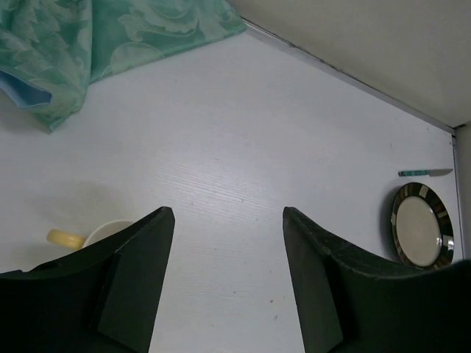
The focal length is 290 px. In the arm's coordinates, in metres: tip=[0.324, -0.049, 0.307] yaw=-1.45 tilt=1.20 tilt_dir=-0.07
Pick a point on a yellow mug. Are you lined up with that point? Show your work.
Yellow mug: pixel (62, 238)
Spot straight below the gripper: (143, 242)
Gap right in the picture ≈ -0.092 m
Gap up in the picture ≈ -0.004 m
Picture right, in the arm's axes = (cos(yaw), sin(yaw)) = (cos(-1.45), sin(-1.45)) = (0.121, -0.993)
Picture up, in the arm's axes = (-sin(yaw), cos(yaw)) = (0.993, 0.121)
Move = gap right × picture right + gap up × picture up = -0.092 × (0.121, -0.993) + (-0.004) × (0.993, 0.121) = (-0.015, 0.091) m
New position = tip + move = (0.324, -0.049) + (-0.015, 0.091) = (0.309, 0.042) m
Distance to move = √((-0.015)² + 0.091²) = 0.092 m
Lined up (within 0.02 m)? 0.092 ≥ 0.02, so no
